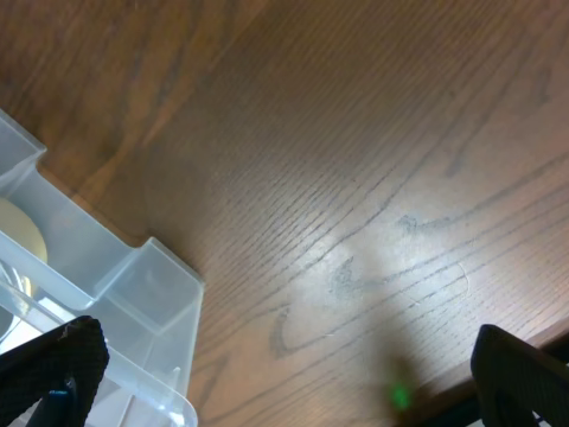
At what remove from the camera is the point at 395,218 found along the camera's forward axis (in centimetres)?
30.7

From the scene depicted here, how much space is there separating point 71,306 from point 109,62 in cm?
16.3

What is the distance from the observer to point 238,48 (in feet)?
0.84

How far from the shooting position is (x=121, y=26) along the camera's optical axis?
0.825ft

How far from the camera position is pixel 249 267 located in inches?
13.03

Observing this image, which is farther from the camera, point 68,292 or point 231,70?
point 231,70

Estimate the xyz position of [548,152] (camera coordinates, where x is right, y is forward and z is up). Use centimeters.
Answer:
(19.3, 27.9, 4.5)

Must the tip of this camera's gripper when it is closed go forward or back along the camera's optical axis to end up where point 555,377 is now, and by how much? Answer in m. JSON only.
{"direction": "back", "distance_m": 0.028}

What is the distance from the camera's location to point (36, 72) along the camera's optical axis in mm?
266

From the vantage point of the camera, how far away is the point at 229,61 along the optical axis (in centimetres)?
25.9

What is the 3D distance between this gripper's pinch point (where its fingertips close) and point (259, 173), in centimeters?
21.0

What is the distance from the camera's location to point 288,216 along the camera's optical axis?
309 mm

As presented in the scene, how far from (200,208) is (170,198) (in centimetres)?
2.5

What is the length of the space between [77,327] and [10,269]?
0.17 metres

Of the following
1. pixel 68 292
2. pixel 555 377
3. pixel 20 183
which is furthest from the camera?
pixel 20 183

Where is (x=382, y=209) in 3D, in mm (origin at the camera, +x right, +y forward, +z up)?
(77, 303, 3)

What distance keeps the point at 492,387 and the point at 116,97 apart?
0.28 meters

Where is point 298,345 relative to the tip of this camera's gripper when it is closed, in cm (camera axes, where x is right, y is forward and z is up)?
(1.4, 27.3, -9.2)

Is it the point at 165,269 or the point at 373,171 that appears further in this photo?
the point at 165,269

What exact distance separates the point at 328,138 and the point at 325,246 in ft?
0.30

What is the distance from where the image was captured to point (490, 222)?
1.000 ft

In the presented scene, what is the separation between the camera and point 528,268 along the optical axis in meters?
0.32

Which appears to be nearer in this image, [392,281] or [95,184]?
[95,184]

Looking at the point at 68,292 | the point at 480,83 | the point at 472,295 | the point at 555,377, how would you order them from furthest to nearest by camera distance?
the point at 472,295
the point at 480,83
the point at 68,292
the point at 555,377

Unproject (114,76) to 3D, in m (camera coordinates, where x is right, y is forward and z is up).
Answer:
(-0.118, 0.266, 0.095)

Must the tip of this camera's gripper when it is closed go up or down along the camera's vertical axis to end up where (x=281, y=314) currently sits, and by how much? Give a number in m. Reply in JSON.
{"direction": "down", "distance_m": 0.058}

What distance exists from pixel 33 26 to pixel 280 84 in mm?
169
